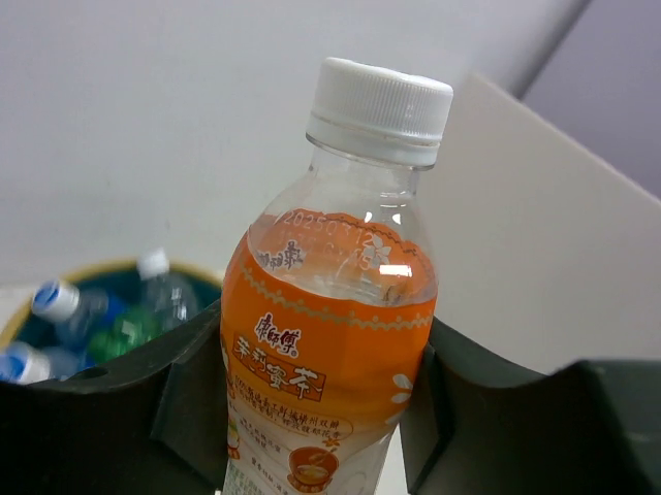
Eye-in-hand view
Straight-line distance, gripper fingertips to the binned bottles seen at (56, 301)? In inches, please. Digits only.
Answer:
12.7
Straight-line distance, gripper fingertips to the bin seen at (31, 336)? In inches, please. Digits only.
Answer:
13.5
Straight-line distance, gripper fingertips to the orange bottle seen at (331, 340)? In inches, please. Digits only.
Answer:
2.7
